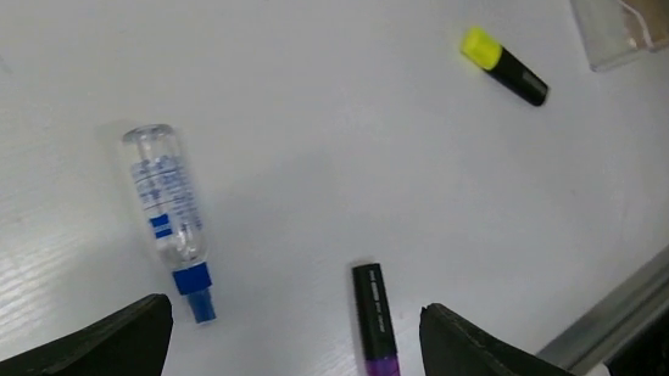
Prompt: Can the hand, opened 0.6 inches, get around the white-blue tube? Return a boolean.
Response: false

Prompt: I need the length of the white-blue tube.
Response: about 5 inches

